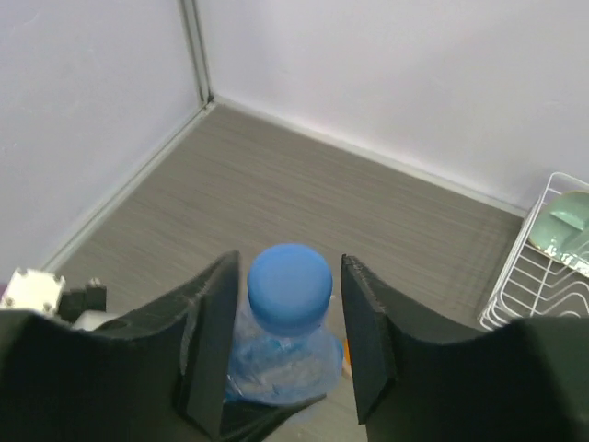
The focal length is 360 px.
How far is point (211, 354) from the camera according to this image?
0.100 m

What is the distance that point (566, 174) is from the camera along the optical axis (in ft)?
2.021

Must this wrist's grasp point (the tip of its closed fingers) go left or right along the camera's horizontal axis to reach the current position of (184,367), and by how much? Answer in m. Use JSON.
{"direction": "left", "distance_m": 0.021}

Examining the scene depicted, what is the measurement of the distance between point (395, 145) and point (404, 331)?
737 mm

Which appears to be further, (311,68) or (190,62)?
(190,62)

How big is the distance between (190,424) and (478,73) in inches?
25.79

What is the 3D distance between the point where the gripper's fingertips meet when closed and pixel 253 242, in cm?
50.1

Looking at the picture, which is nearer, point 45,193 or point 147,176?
point 45,193

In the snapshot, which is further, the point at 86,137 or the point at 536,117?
the point at 86,137

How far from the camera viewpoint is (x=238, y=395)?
0.713 ft

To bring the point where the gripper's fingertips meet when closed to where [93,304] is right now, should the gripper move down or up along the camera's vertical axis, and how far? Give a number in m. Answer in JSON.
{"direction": "down", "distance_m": 0.019}

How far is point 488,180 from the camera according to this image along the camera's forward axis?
28.27 inches

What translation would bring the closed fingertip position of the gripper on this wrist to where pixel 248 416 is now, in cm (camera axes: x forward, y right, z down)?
(6.4, -2.6, 9.9)

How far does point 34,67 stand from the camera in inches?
20.05

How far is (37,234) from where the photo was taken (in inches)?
24.50

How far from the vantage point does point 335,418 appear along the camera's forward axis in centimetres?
49.5

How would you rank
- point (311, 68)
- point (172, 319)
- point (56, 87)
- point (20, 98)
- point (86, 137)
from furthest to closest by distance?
point (311, 68) > point (86, 137) > point (56, 87) > point (20, 98) > point (172, 319)

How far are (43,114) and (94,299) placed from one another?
0.529m

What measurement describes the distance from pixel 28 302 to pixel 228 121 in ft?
2.377

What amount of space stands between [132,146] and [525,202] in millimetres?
804

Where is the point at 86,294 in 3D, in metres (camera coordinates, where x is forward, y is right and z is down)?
(0.159, -0.093, 0.033)

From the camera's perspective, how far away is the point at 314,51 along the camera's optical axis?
2.235 feet

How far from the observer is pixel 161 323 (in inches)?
2.98

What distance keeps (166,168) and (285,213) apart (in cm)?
26.7

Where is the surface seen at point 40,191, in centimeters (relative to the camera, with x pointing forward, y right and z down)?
(59.5, -42.6, -4.8)

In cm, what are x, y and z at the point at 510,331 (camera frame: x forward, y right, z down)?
(4.0, 2.4, 1.2)

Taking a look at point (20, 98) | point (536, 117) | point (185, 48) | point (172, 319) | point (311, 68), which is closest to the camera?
point (172, 319)
